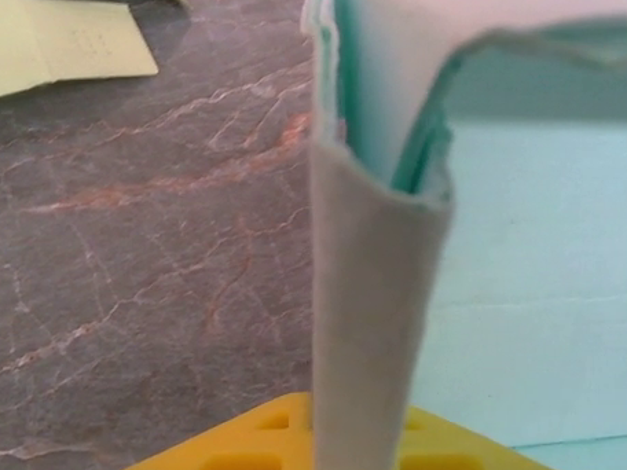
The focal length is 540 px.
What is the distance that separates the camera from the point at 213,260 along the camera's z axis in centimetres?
18.3

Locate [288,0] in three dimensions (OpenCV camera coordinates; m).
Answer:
(-0.013, -0.119, 0.272)

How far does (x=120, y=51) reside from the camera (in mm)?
221

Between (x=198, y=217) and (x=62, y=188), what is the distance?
0.05 meters

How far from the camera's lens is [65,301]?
16.9cm

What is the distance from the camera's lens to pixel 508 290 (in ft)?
0.29

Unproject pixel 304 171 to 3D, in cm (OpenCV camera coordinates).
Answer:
(-0.3, -2.5, 20.9)

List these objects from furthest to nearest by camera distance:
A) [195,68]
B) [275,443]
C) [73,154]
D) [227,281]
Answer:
[195,68]
[73,154]
[227,281]
[275,443]

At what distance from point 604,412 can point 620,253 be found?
4.8 cm

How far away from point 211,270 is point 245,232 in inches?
0.74

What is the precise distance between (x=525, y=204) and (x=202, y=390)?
114mm

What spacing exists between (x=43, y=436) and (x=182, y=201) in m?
0.09

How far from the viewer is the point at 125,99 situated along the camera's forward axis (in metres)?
0.22

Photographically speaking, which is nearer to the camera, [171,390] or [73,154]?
[171,390]

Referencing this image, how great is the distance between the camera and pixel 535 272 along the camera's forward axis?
0.09m

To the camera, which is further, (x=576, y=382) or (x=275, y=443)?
(x=576, y=382)

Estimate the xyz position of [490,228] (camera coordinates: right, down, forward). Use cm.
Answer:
(2.6, -0.1, 8.0)

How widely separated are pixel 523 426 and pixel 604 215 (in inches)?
2.25

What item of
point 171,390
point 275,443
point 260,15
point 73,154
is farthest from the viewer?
point 260,15

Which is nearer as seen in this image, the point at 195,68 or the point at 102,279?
the point at 102,279

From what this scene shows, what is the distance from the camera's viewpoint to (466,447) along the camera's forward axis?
2.81 inches

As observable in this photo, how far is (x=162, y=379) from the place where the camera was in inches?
6.25

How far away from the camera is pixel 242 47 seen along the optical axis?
0.25 m
